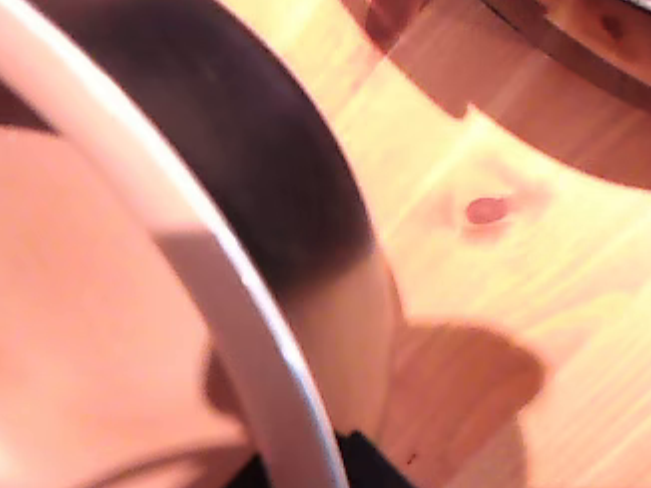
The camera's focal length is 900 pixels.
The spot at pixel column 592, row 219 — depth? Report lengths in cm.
approx. 33.6 cm
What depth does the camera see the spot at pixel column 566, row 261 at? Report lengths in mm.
approx. 339 mm
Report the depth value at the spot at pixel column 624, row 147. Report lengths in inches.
approx. 13.1 in
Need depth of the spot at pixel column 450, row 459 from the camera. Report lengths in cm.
approx. 35.3 cm
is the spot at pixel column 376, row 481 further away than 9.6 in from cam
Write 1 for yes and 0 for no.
0
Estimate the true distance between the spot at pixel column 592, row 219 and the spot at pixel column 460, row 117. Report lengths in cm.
approx. 6.1 cm
